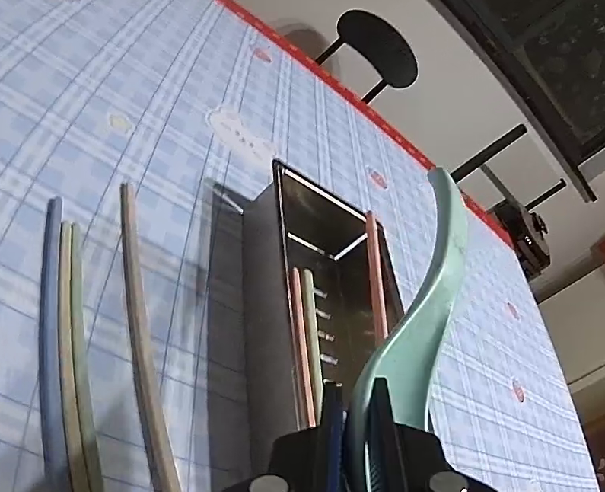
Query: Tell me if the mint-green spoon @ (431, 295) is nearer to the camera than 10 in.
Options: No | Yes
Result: Yes
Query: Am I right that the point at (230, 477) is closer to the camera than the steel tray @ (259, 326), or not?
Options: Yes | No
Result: Yes
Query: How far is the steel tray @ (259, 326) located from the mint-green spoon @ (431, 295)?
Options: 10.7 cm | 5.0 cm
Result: 10.7 cm
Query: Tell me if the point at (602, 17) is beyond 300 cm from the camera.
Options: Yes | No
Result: No
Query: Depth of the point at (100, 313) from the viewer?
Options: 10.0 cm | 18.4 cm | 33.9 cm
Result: 18.4 cm
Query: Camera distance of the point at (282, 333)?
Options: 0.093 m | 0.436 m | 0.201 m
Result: 0.201 m
